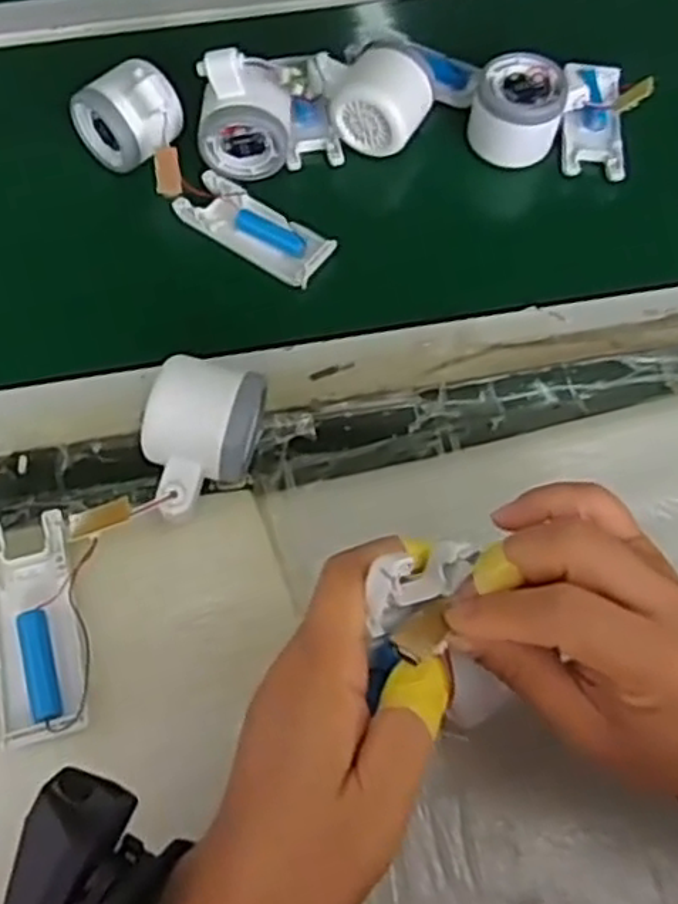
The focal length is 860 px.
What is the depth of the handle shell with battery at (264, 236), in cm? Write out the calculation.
Edge pixels: (173, 200), (311, 278)
Actual size ≈ 10.3 cm
Size in the image = √((311 − 173)² + (278 − 200)²) = 159 px
Depth = focal length × actual size / size in the image = 860 × 10.3 / 159 = 55.7 cm
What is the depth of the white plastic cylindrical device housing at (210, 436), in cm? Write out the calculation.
Edge pixels: (175, 355), (175, 519)
Actual size ≈ 8.6 cm
Size in the image = 519 − 355 = 164 px
Depth = focal length × actual size / size in the image = 860 × 8.6 / 164 = 45.1 cm
